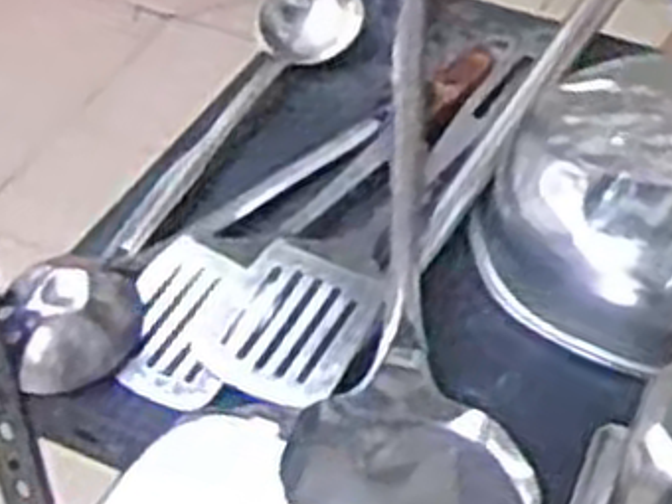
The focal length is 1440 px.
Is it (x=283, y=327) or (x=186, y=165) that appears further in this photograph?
(x=186, y=165)

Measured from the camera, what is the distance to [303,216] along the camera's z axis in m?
0.802

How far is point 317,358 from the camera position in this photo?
71.0cm

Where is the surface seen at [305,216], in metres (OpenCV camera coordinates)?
(-0.017, -0.020, 0.803)

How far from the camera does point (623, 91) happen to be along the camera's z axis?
2.478 feet

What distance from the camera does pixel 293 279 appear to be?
73.3 centimetres

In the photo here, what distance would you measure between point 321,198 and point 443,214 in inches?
2.88

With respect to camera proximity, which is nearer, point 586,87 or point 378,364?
point 378,364

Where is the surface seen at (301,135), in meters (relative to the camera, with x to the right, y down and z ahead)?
(-0.020, -0.069, 0.859)

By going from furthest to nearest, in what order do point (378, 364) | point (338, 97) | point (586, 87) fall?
1. point (338, 97)
2. point (586, 87)
3. point (378, 364)

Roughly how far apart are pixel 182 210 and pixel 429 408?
7.92 inches

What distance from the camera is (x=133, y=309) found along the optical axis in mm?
734

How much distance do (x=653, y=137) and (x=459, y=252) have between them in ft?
0.393

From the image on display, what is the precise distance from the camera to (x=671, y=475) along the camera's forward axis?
1.838ft

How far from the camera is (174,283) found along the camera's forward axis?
2.444ft

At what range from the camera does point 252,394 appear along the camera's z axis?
0.709 metres

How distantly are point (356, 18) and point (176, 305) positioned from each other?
0.263 metres

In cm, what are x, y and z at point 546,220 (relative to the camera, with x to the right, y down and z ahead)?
(10.7, -1.6, 73.1)

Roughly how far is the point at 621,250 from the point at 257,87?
0.264 metres

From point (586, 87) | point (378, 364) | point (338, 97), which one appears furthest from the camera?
point (338, 97)

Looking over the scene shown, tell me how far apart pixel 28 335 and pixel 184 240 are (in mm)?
94

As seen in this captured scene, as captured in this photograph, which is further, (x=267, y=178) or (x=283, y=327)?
(x=267, y=178)

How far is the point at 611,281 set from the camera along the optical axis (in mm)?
734
